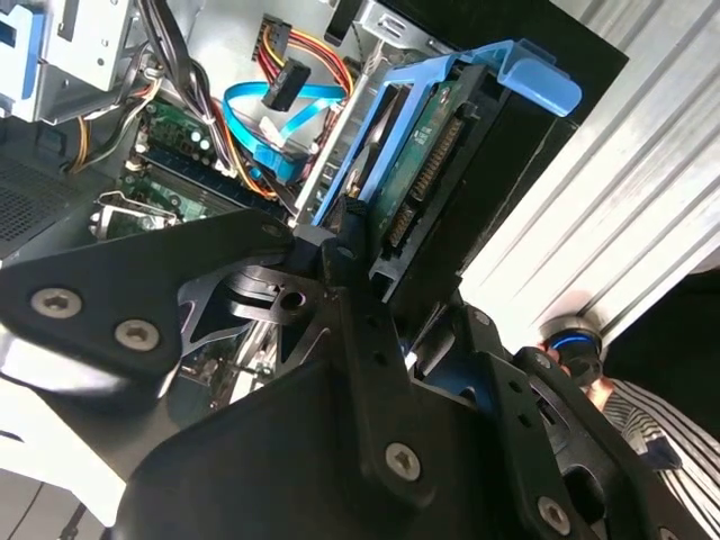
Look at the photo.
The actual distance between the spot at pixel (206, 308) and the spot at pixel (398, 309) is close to 0.051 m.
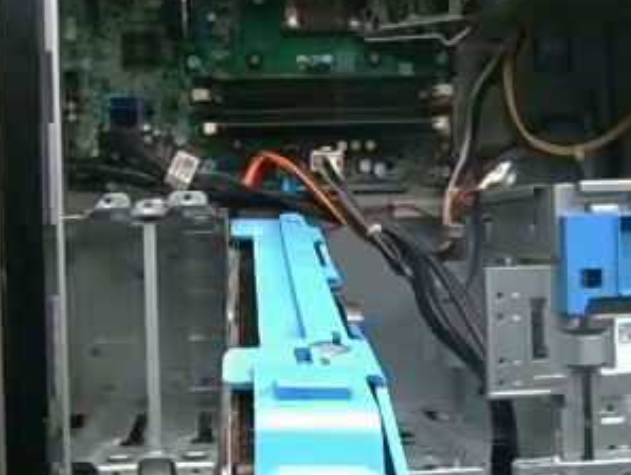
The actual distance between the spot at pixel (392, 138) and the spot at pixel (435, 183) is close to 0.040 m.
